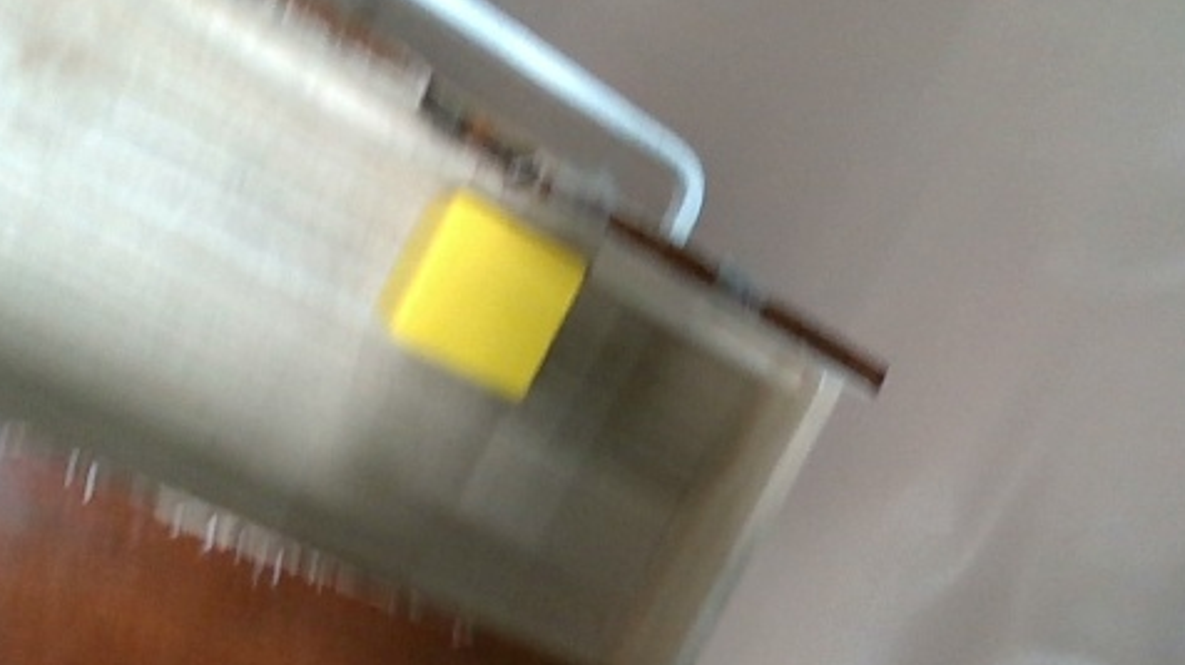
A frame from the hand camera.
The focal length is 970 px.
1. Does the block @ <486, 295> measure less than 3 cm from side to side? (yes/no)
No
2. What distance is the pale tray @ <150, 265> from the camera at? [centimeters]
Roughly 34.6 cm
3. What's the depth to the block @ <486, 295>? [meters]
Roughly 0.328 m
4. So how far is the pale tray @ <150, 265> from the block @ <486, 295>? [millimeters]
Roughly 126 mm
